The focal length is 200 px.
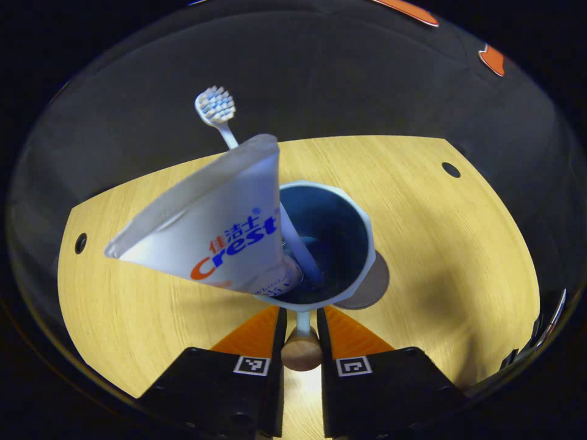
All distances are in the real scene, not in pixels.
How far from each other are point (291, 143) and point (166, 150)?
26.5 centimetres

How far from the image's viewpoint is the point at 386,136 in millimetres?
390

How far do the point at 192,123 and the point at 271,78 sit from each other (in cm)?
16.2

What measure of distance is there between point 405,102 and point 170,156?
50.6cm

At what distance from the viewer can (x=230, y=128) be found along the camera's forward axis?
1.005ft

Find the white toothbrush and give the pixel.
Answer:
(216, 105)

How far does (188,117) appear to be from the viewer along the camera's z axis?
0.25 m

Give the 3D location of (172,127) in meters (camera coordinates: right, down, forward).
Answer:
(-0.220, -0.190, 0.260)

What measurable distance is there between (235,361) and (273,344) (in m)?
0.03

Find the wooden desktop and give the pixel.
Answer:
(444, 244)

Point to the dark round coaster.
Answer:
(373, 287)

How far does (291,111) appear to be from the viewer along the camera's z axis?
0.972 feet

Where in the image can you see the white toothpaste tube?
[217, 232]

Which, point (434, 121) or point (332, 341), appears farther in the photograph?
point (434, 121)

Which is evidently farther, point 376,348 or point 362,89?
point 362,89

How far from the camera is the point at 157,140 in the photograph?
27.3 centimetres

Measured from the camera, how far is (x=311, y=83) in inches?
9.43

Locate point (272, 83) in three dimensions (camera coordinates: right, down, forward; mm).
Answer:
(-34, -244, 231)

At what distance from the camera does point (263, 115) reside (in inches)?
11.58

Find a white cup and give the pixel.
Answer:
(369, 244)

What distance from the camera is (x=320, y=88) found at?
0.827 ft

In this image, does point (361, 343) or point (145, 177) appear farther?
point (145, 177)
